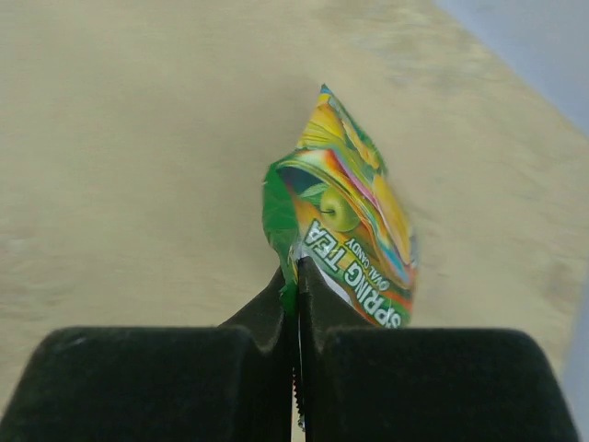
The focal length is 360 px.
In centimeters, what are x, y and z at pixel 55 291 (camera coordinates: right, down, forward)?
(-13.0, 3.5, 19.0)

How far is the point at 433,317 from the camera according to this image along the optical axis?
27.9 centimetres

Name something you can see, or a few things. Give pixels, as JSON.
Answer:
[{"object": "green-yellow packet", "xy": [354, 231]}]

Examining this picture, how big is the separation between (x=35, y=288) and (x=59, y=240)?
0.089ft

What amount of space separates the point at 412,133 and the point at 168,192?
18.5cm

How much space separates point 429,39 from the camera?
288mm

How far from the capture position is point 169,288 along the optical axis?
0.21 metres

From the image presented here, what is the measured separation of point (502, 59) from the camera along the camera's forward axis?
31.8cm

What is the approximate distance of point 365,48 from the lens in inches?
10.48

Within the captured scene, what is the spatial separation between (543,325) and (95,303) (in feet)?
1.18

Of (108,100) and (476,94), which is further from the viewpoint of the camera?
(476,94)

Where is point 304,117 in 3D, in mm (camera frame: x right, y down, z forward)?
(2, -74, 246)

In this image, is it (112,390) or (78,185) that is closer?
(112,390)

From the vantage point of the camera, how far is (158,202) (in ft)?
0.69

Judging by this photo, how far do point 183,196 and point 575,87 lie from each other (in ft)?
1.17

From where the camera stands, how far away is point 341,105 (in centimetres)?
25.5

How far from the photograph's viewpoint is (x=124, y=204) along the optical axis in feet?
0.67

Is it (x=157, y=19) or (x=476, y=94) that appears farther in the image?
(x=476, y=94)
